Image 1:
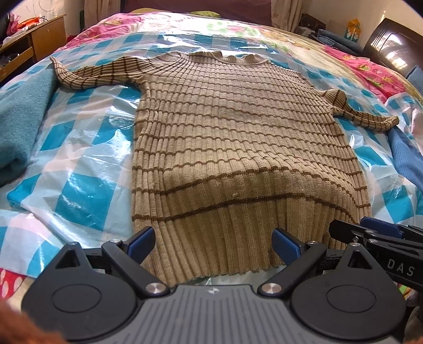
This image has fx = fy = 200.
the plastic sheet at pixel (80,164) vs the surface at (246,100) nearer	The plastic sheet at pixel (80,164).
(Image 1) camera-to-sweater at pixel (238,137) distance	10.2 inches.
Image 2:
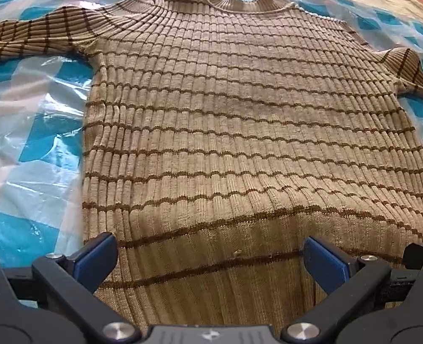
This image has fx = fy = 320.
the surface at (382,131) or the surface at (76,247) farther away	The surface at (382,131).
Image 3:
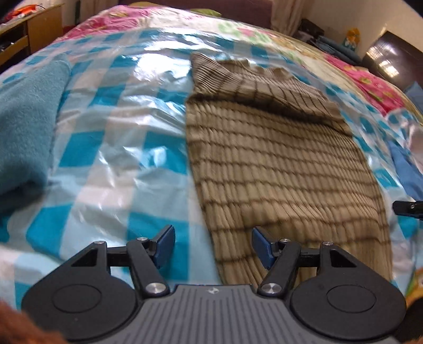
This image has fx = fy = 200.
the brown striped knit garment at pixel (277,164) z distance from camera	9.9 inches.
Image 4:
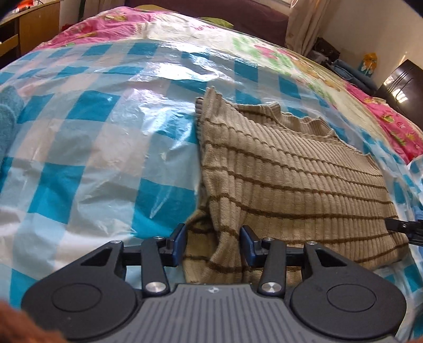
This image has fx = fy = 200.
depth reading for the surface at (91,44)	12.2 inches.
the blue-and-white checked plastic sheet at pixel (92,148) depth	6.4 inches.
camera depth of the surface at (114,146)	6.7 inches.
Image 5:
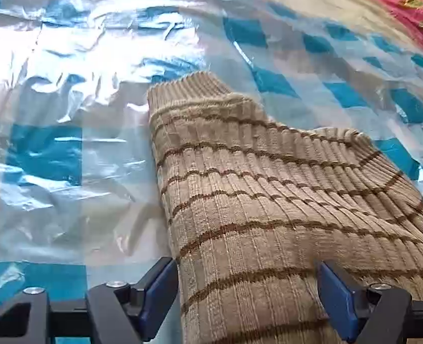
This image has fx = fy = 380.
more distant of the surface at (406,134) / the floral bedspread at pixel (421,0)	The floral bedspread at pixel (421,0).
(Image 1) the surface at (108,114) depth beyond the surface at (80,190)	3.1 inches.
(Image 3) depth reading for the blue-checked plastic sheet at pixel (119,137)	8.4 inches.
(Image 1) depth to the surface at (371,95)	21.2 inches.
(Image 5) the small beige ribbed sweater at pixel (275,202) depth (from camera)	8.3 inches.
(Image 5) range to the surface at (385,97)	18.2 inches.
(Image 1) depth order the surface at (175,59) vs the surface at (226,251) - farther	The surface at (175,59).
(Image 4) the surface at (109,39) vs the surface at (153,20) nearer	The surface at (109,39).
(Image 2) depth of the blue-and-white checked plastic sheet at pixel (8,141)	9.5 inches.
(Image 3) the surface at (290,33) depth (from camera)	59.2 inches.
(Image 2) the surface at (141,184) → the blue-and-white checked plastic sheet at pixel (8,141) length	5.3 inches.
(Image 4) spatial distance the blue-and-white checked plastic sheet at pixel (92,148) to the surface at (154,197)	3.2 inches.
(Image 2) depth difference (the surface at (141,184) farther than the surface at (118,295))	2.1 inches.
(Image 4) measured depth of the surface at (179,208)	6.5 inches.
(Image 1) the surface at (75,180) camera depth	7.0 inches.
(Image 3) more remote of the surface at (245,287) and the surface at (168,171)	The surface at (168,171).
